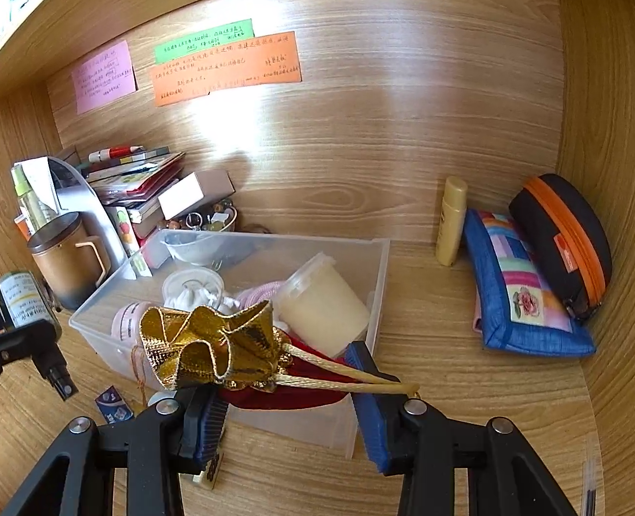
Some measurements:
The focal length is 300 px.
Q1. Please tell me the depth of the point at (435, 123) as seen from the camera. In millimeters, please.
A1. 301 millimeters

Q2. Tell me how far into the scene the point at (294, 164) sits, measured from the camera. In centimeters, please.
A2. 36.6 centimeters

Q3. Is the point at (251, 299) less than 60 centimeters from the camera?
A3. Yep

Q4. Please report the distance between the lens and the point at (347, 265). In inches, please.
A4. 10.9 inches

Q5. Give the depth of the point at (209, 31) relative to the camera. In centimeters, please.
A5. 27.2 centimeters

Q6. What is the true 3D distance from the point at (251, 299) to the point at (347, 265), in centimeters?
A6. 9.5 centimeters

